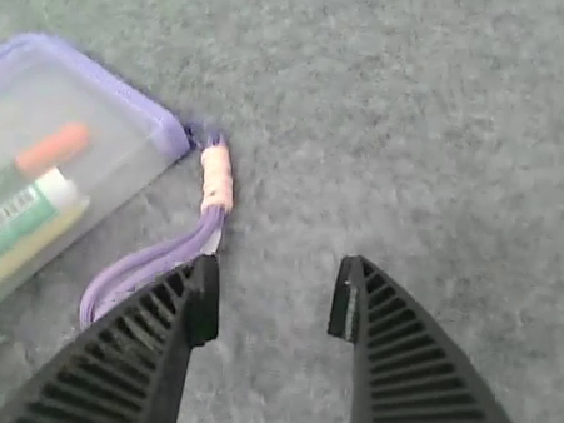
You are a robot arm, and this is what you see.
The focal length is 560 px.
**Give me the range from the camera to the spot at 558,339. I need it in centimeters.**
About 26.6 centimeters

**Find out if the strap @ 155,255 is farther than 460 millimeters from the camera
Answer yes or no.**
No

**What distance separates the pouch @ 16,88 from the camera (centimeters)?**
About 35.7 centimeters

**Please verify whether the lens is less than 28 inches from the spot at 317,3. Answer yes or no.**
Yes

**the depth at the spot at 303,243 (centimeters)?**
About 29.5 centimeters

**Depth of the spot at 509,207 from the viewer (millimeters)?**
About 301 millimeters

